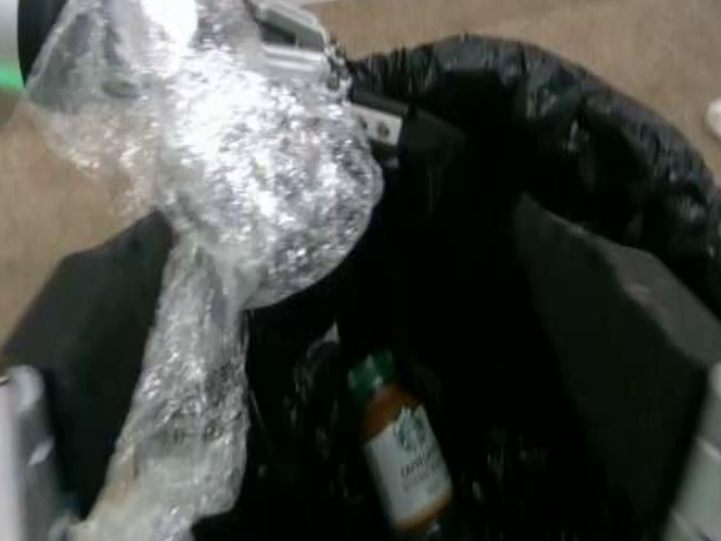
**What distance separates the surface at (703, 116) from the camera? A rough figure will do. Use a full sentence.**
The camera sees the surface at (703, 116) at a depth of 105 centimeters.

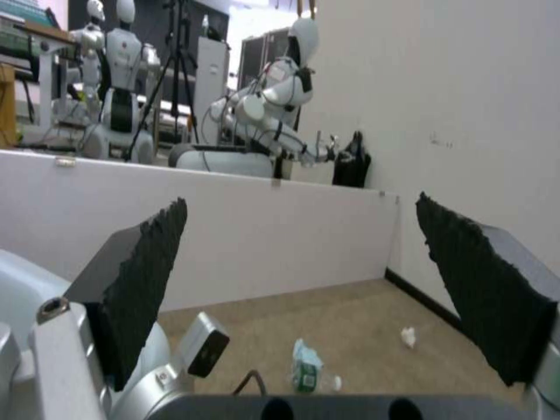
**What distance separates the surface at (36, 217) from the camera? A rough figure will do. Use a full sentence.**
The camera sees the surface at (36, 217) at a depth of 79 centimeters.

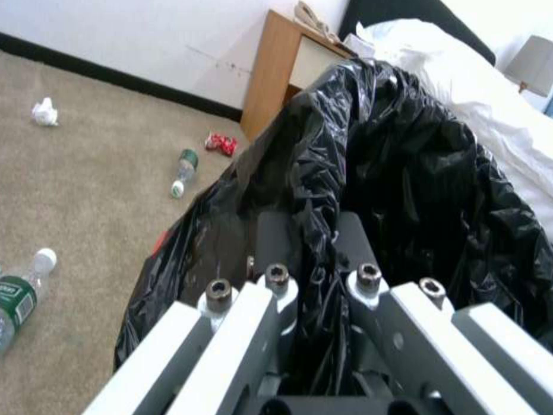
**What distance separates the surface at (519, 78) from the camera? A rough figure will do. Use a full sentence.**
The camera sees the surface at (519, 78) at a depth of 228 centimeters.

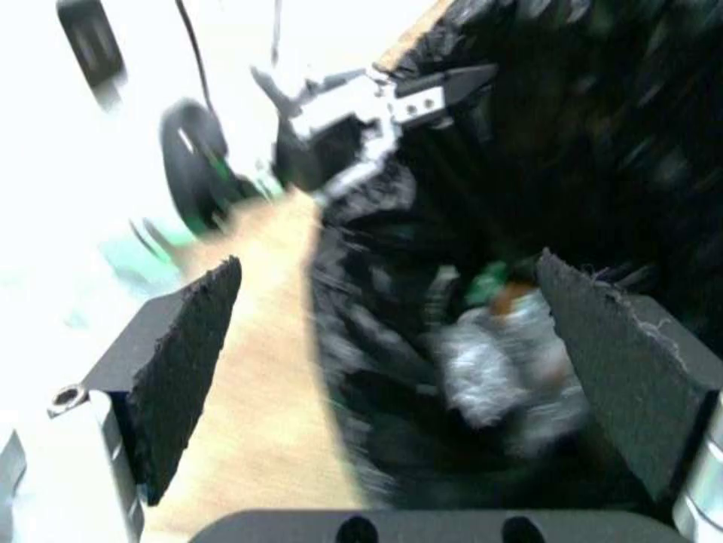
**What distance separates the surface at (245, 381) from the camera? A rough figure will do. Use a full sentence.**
The camera sees the surface at (245, 381) at a depth of 68 centimeters.

